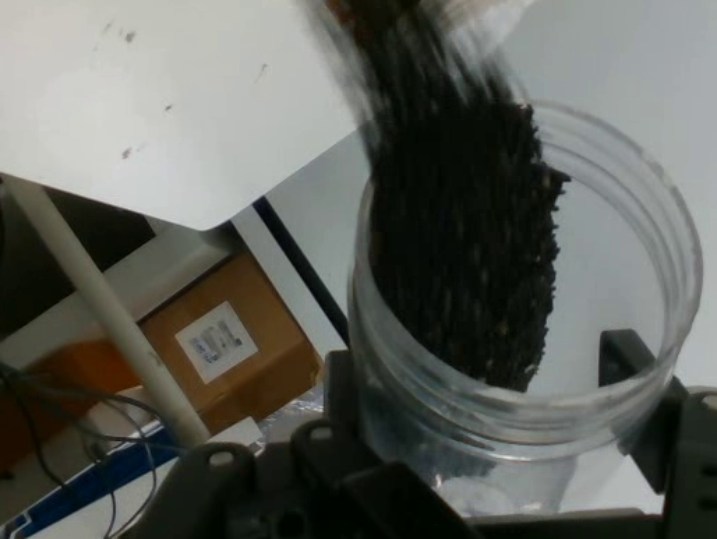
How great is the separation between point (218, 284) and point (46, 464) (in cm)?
37.1

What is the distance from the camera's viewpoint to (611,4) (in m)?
1.00

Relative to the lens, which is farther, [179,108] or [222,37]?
[179,108]

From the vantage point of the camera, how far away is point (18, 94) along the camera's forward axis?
40.7cm

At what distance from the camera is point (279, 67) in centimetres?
56.6

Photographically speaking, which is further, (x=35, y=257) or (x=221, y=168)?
(x=35, y=257)

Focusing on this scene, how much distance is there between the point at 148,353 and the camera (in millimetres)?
1150

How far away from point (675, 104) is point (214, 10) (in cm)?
70.7

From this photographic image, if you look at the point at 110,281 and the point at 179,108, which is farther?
the point at 110,281

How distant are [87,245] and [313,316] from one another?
0.39 meters

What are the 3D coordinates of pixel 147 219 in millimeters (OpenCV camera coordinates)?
(-309, -73, 1234)

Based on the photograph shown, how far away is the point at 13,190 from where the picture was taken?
3.908 feet

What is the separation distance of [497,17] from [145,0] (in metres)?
0.17

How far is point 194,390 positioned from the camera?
1361 mm

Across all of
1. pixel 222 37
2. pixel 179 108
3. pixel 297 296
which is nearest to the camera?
pixel 222 37

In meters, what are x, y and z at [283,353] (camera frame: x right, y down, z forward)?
(-0.119, 0.135, 1.338)

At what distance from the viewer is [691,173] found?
99.6 centimetres

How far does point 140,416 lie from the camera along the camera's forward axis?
120.7 centimetres

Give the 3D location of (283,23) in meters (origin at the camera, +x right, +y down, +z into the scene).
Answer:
(-0.045, -0.149, 0.511)

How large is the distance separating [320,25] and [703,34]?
2.030 ft

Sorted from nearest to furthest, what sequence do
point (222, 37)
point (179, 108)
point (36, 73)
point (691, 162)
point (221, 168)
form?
point (36, 73) → point (222, 37) → point (179, 108) → point (221, 168) → point (691, 162)

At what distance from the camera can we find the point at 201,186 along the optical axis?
0.69 metres

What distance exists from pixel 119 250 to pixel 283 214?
0.983 ft
